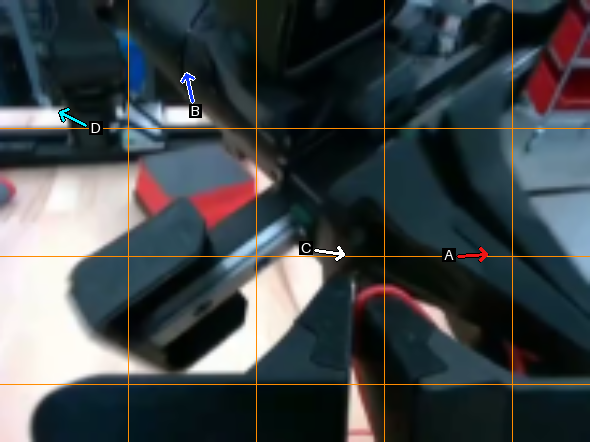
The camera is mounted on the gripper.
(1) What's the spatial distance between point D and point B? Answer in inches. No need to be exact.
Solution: 22 inches
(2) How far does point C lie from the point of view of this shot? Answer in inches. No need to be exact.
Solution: 4 inches
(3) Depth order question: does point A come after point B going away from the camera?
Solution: nope
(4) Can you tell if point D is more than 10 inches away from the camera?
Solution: yep
